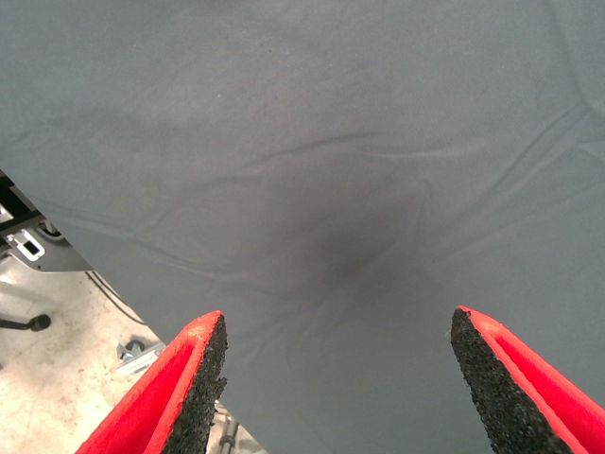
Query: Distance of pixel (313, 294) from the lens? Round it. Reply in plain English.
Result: The camera is separated from pixel (313, 294) by 35 cm.
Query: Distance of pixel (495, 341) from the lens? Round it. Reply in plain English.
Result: The camera is separated from pixel (495, 341) by 8 cm.
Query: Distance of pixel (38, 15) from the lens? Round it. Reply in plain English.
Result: The camera is separated from pixel (38, 15) by 26 cm.
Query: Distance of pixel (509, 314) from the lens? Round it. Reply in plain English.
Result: The camera is separated from pixel (509, 314) by 35 cm.
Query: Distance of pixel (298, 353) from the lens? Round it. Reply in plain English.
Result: The camera is separated from pixel (298, 353) by 38 cm.
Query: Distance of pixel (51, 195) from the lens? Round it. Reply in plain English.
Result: The camera is separated from pixel (51, 195) by 31 cm.
